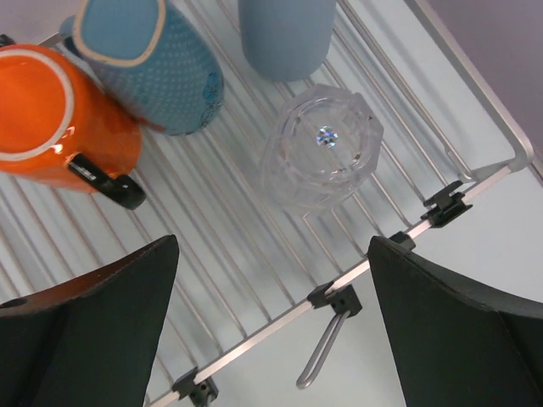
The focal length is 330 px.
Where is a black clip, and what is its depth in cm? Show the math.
Position in the image: (450, 207)
Edge pixels: (427, 219), (463, 193)
Apparent size = √((463 - 427)² + (219 - 193)²) = 44 px
Physical size ≈ 3.3 cm
Distance from the camera = focal length × physical size / apparent size = 330 × 3.3 / 44 = 24.8 cm
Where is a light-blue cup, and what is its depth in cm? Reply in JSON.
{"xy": [151, 61], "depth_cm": 18.3}
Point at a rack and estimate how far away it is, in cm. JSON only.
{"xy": [253, 259], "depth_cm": 31.6}
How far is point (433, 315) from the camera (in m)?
0.089
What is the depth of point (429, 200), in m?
0.248
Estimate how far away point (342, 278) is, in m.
0.258
